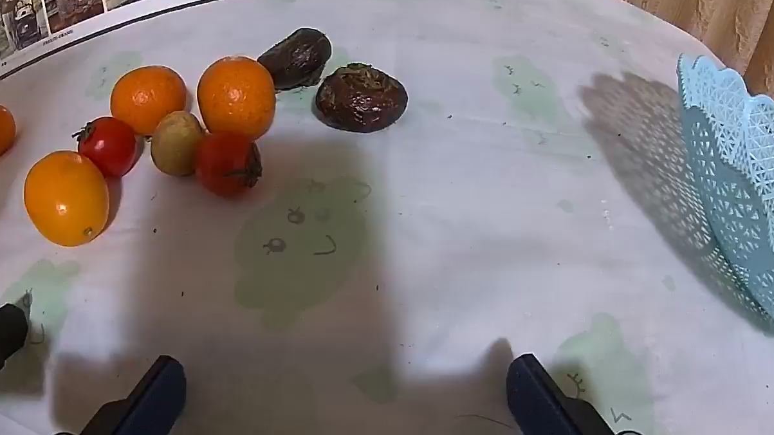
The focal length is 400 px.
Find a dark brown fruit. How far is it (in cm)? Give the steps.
Location: (358, 100)
Edge pixels: (321, 83), (399, 118)
Span in pixels = sqrt((399 - 321)**2 + (118 - 83)**2) = 85 px
Physical span ~ 3.8 cm
Distance from the camera = focal length * physical span / span in pixels = 400 * 3.8 / 85 = 17.9 cm
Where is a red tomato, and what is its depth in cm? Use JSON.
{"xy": [108, 140], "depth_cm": 14.7}
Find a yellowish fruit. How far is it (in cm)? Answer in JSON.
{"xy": [176, 140], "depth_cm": 14.8}
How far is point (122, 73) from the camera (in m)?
0.23
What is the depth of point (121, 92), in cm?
15.7
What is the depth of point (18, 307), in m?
0.12
